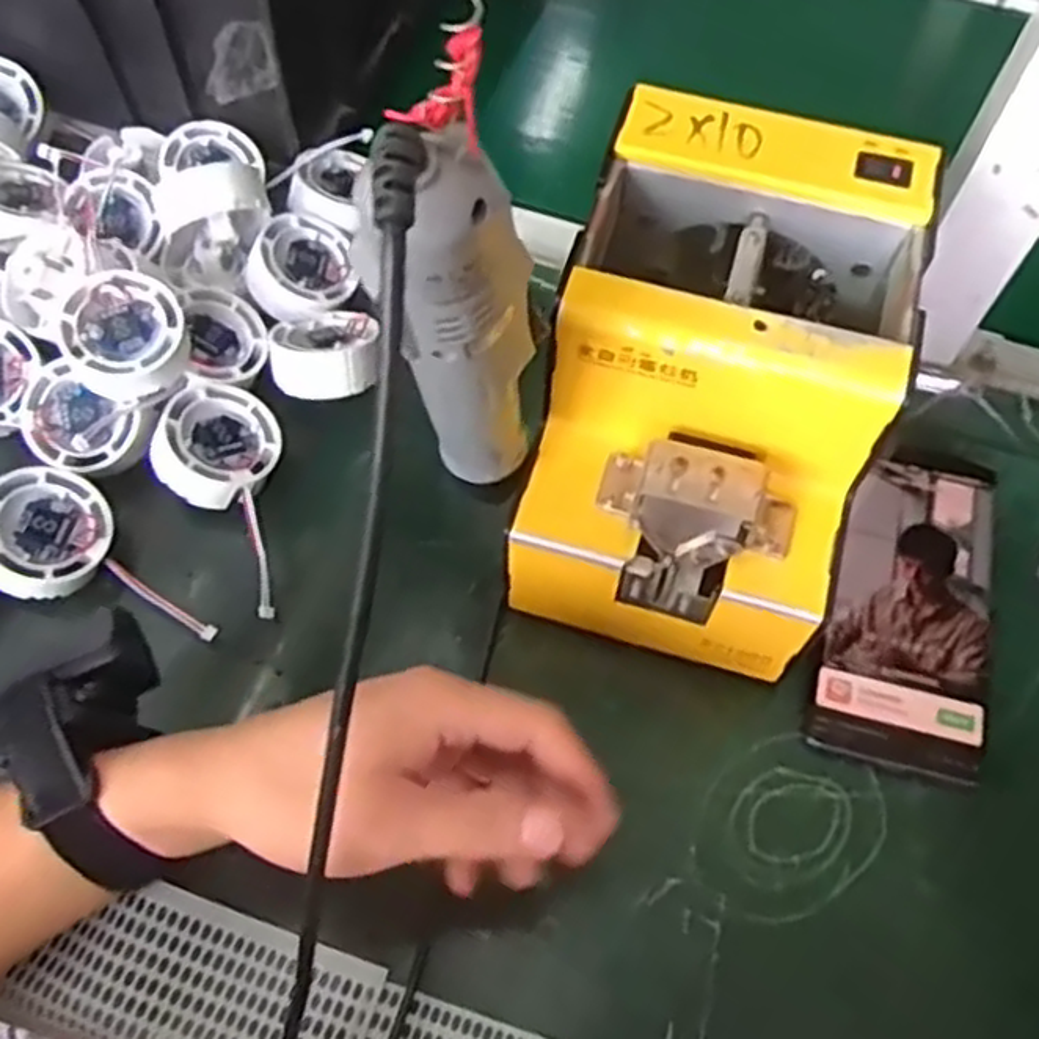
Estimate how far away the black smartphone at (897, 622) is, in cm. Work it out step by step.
Edges: (959, 468), (897, 770)
Real size across the view ≈ 14.0 cm
Size in pixels = √((959 − 897)² + (770 − 468)²) = 308 px
Focal length ≈ 990 px
Distance = focal length × real size / size in pixels = 990 × 14.0 / 308 = 45.0 cm
